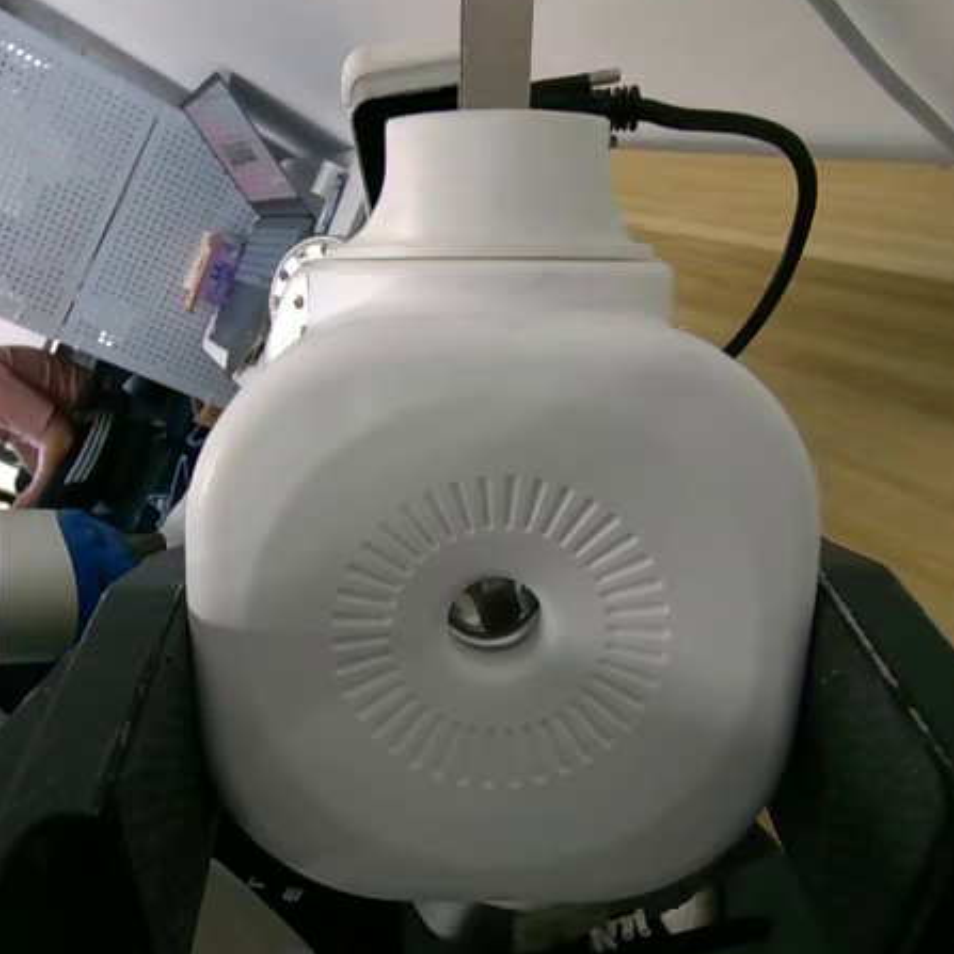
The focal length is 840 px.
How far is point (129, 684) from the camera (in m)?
0.067
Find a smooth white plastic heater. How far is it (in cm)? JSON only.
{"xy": [502, 577], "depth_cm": 7.7}
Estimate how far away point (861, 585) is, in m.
0.074
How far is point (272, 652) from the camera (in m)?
0.073
